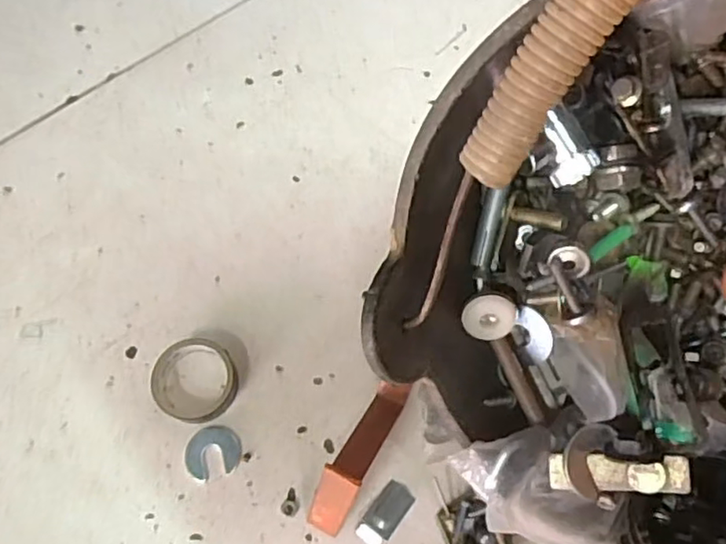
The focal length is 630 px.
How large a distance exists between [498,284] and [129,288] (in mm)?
268

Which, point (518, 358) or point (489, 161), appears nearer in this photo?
point (489, 161)

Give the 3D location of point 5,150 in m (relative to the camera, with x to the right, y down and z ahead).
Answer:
(-0.281, -0.095, 0.492)

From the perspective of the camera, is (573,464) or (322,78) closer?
(573,464)

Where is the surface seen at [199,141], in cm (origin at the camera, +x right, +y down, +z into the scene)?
(-12.9, -10.3, 49.6)

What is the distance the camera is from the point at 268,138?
1.626 feet

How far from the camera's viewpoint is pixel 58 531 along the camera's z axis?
1.292 ft

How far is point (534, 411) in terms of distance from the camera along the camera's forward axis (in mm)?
310

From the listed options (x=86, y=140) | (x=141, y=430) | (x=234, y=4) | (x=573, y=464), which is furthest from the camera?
(x=234, y=4)

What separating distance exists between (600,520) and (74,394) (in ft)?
1.09

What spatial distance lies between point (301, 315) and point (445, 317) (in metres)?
0.15

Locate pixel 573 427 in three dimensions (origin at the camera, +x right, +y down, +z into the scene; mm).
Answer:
(99, 73, 294)

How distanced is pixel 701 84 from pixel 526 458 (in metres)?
0.22

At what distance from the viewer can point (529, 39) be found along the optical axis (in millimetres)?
192

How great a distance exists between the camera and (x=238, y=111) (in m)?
0.50

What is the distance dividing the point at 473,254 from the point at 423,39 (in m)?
0.28

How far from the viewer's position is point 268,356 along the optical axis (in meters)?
0.43

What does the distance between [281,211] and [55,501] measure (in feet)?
0.80

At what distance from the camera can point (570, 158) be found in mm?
301

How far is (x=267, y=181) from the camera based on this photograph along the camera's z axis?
1.574 feet

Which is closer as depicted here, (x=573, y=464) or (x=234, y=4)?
(x=573, y=464)

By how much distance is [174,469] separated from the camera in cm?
40.6

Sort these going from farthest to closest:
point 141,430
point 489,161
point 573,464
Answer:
point 141,430 > point 573,464 > point 489,161
